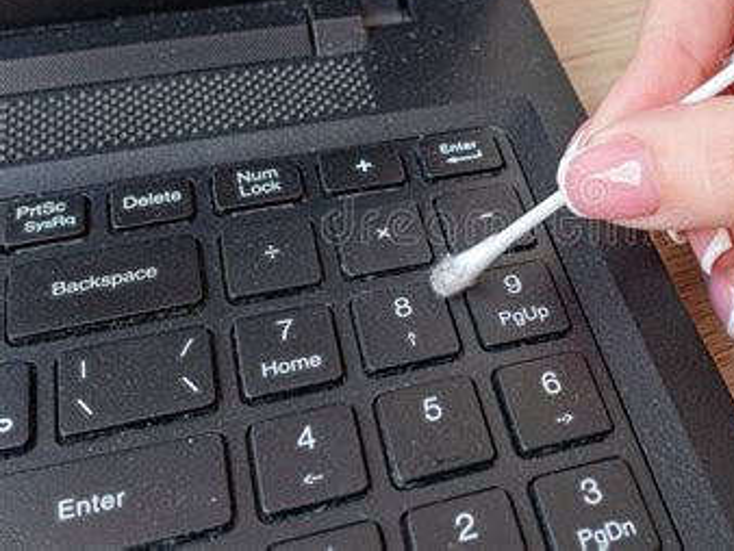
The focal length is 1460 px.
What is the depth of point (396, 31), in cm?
24.7
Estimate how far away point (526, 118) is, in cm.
23.1
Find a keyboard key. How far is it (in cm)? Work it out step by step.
Location: (103, 287)
Edge pixels: (9, 306), (198, 265)
Size in pixels = √((198 - 9)² + (306 - 265)²) = 193 px
Actual size ≈ 2.7 cm
Distance from the camera = focal length · actual size / size in pixels = 1460 · 2.7 / 193 = 20.4 cm
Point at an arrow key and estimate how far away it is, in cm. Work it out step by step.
Location: (307, 458)
Edge pixels: (255, 480), (359, 439)
Size in pixels = √((359 - 255)² + (480 - 439)²) = 112 px
Actual size ≈ 1.4 cm
Distance from the camera = focal length · actual size / size in pixels = 1460 · 1.4 / 112 = 18.2 cm
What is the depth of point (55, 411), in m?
0.19
